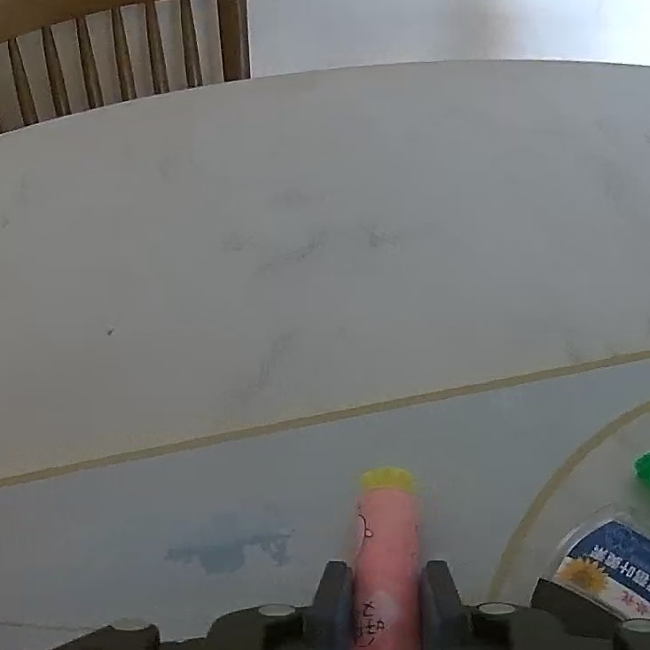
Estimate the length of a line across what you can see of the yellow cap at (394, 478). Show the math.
Actual size ~ 1.5 cm
Endpoints: (360, 477), (415, 480)
Apparent size = sqrt((415 - 360)**2 + (480 - 477)**2) = 55 px
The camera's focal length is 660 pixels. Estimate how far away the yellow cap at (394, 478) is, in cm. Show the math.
Depth = focal length * actual size / apparent size = 660 * 1.5 / 55 = 18.0 cm
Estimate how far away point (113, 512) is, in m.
0.189
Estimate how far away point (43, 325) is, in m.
0.246
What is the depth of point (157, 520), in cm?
18.8
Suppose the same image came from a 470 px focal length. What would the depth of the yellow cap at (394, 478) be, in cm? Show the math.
Depth = focal length * actual size / apparent size = 470 * 1.5 / 55 = 12.8 cm
